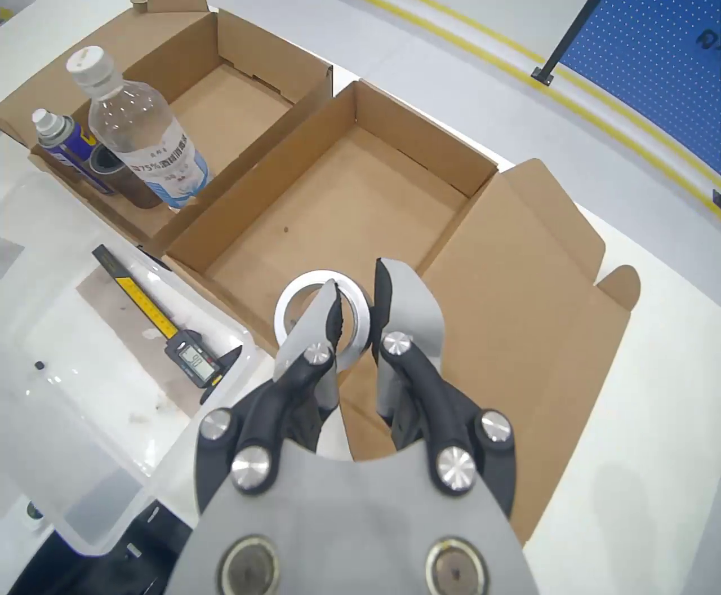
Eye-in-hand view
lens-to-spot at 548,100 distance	163 centimeters
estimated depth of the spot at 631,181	149 centimeters
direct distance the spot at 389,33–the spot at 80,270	223 centimeters
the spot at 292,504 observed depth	5 centimeters
